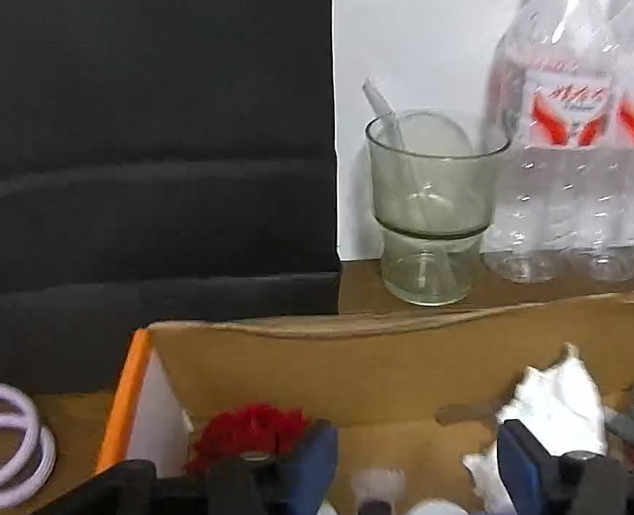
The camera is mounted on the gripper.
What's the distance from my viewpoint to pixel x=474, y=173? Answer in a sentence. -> The distance from the camera to pixel x=474, y=173 is 28.8cm.
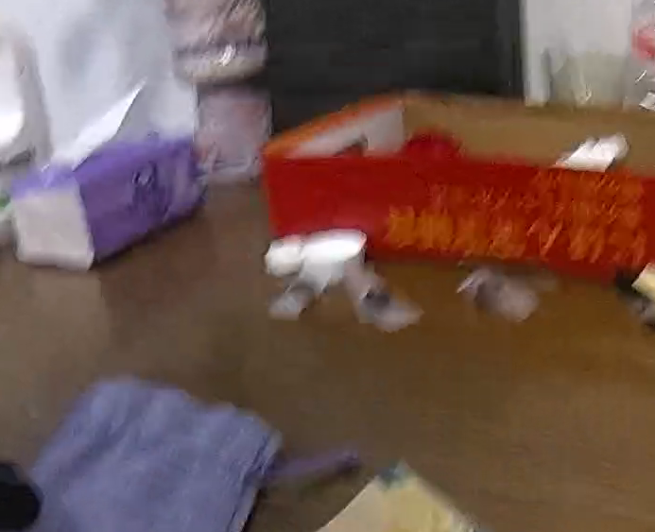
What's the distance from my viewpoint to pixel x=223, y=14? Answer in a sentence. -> The distance from the camera to pixel x=223, y=14 is 73.1cm.
